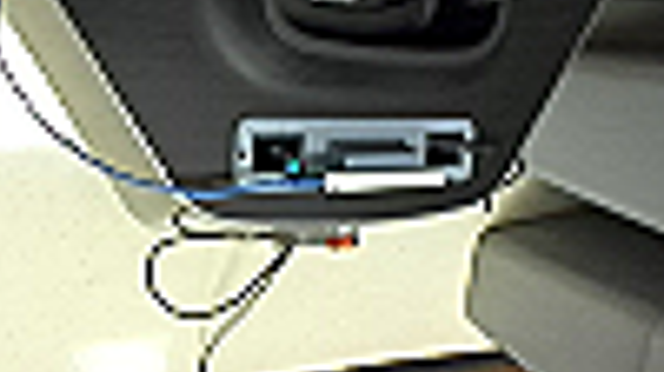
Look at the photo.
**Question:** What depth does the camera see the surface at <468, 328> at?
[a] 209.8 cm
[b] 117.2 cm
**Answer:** [b] 117.2 cm

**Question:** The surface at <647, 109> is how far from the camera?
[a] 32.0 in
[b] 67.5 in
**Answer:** [a] 32.0 in

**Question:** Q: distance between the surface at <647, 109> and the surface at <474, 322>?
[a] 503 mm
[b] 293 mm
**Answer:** [a] 503 mm

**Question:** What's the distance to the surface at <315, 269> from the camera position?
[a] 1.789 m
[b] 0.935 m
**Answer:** [b] 0.935 m

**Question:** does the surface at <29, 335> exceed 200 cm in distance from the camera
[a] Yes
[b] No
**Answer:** [b] No

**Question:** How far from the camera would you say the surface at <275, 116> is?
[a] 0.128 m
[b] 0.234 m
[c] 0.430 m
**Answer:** [c] 0.430 m

